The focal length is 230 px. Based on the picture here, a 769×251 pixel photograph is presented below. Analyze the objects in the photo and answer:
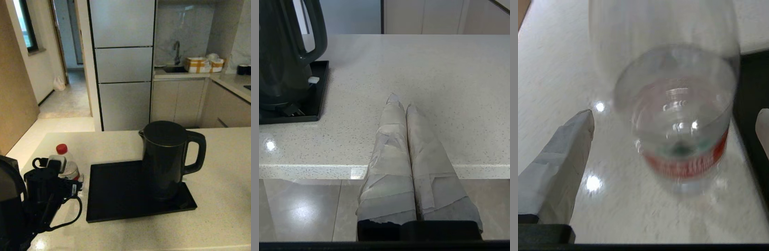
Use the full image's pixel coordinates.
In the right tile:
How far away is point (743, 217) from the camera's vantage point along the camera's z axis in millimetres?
199

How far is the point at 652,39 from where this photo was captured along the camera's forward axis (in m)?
0.371

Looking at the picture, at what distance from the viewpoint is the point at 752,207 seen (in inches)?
7.95

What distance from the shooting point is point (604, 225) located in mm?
221

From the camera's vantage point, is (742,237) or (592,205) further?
(592,205)

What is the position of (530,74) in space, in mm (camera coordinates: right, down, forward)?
(-186, -84, 382)

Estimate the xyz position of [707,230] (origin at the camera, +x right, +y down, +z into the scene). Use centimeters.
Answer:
(5.8, 9.5, 20.0)

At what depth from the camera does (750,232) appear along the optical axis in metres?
0.191

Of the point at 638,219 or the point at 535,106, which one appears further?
the point at 535,106

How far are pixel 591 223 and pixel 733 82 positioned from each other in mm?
229

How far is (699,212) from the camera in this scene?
0.687 feet

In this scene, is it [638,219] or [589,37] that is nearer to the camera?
[638,219]

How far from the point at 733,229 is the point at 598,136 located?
0.179m

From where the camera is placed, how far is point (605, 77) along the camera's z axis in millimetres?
342

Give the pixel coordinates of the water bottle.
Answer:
(680, 139)

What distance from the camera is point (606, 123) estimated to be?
0.956 feet

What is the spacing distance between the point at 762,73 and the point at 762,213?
0.561ft

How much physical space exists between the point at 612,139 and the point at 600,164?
0.034 m
